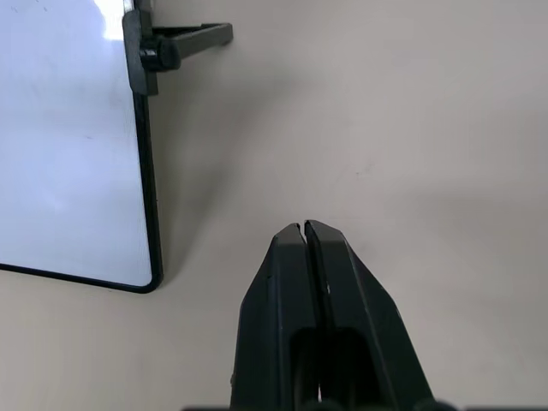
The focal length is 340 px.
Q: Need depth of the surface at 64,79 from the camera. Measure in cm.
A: 12.8 cm.
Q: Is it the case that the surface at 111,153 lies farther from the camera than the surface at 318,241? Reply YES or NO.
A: YES.
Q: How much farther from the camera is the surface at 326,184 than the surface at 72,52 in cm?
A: 3.0 cm.
